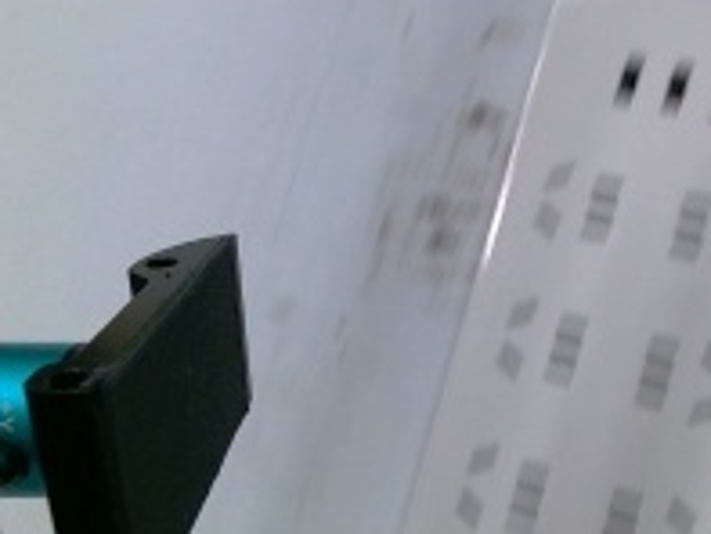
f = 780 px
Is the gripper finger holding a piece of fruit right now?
No, there's no fruit in view.
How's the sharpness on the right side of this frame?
Soft and blurry.
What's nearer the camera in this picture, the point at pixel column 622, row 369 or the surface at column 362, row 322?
The point at pixel column 622, row 369
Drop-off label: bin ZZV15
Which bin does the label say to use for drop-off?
Bin ZZV15
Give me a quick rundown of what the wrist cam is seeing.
A black gripper finger with a teal part behind it comes in from the lower left over a pale surface with some dark smudges. On the right is a white panel or sheet with rows of grey printed-looking marks and two black marks near the top.
